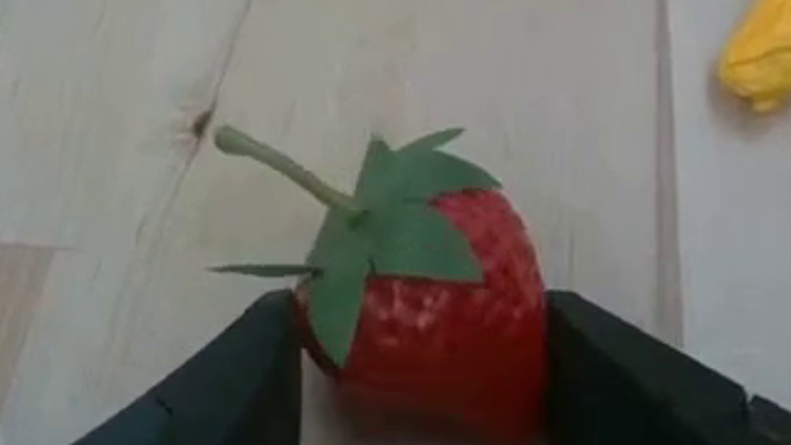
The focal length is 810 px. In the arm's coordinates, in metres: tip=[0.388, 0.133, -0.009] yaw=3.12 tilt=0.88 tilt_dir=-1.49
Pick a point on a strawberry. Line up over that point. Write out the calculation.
Strawberry: at (418, 295)
Spot straight below the gripper: (422, 326)
Error right in the image ~ 0.000 m
Error up in the image ~ -0.003 m
Image right, in the arm's axes = (cos(yaw), sin(yaw)) = (cos(3.12), sin(3.12)) = (-1.000, 0.022)
Image up, in the arm's axes = (-sin(yaw), cos(yaw)) = (-0.022, -1.000)
Move = error right * image right + error up * image up = 0.000 * (-1.000, 0.022) + (-0.003) * (-0.022, -1.000) = (0.000, 0.003) m
New position = tip + move = (0.388, 0.133) + (0.000, 0.003) = (0.388, 0.136) m
Distance to move = sqrt(0.000**2 + 0.003**2) = 0.003 m
Lined up to begin with (within 0.02 m)? 0.003 < 0.02, so yes
